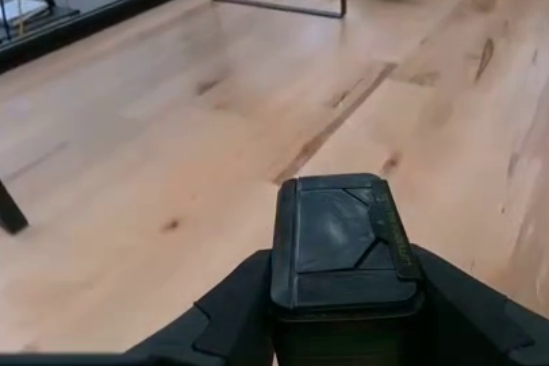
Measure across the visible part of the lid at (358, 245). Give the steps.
Real size: about 2.9 cm
Edges: (273, 249), (408, 244)
Size in the image = sqrt((408 - 273)^2 + (249 - 244)^2) = 135 px
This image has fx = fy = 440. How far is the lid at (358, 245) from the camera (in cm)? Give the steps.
Distance = focal length * real size / size in the image = 440 * 2.9 / 135 = 9.5 cm
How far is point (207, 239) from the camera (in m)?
0.24
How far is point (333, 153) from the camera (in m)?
0.29
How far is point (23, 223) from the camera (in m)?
0.24
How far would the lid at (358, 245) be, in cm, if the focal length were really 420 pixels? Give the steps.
Distance = focal length * real size / size in the image = 420 * 2.9 / 135 = 9.0 cm
